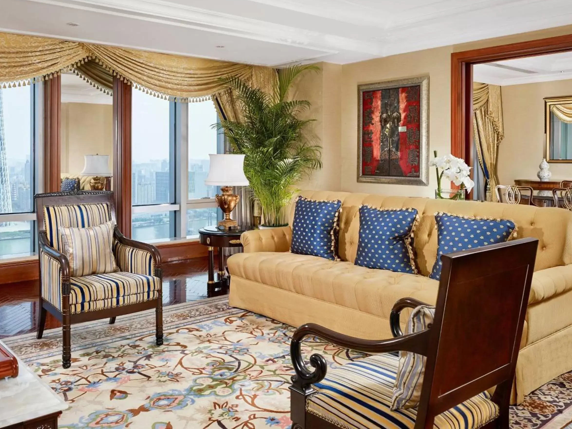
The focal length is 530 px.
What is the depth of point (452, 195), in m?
4.637
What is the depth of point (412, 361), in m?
1.617
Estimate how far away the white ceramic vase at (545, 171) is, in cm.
867.2
